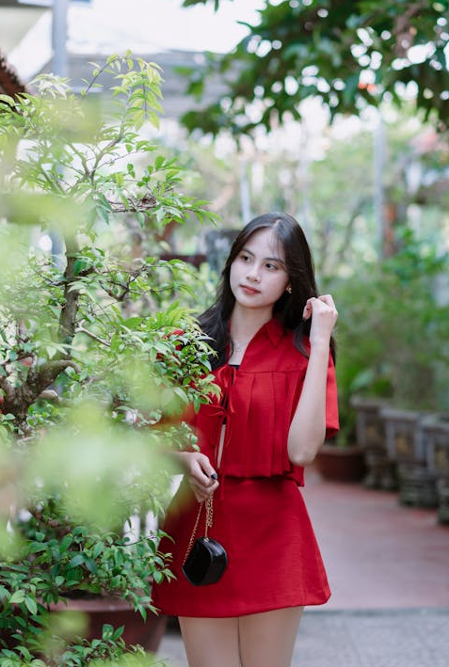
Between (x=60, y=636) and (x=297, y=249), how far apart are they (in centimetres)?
122

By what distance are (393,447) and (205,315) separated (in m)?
6.97

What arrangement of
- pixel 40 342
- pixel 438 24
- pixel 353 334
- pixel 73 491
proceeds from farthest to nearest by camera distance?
pixel 353 334
pixel 438 24
pixel 40 342
pixel 73 491

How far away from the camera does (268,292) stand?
2908 millimetres

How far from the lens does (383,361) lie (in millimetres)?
11255

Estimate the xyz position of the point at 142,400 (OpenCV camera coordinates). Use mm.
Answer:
(-183, 149, 2312)

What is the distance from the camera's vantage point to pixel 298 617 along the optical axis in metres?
2.86

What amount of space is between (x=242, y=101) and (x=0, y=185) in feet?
16.3

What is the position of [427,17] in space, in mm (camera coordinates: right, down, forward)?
(1092, -1699, 5573)

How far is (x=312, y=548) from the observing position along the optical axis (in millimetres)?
2904

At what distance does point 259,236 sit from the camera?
294 centimetres

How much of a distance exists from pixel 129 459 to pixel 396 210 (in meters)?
13.7

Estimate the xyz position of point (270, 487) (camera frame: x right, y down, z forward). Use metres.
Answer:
(0.13, 0.43, 2.87)

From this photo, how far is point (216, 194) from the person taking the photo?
18069 millimetres

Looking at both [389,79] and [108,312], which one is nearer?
[108,312]

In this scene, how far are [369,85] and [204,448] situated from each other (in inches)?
171

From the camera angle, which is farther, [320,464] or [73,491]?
[320,464]

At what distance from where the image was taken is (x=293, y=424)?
278cm

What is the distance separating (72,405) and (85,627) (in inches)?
25.7

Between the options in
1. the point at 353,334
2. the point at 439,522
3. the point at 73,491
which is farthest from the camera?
the point at 353,334

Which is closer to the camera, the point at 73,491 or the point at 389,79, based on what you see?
the point at 73,491

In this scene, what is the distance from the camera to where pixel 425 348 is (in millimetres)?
9888

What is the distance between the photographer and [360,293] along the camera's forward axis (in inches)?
424
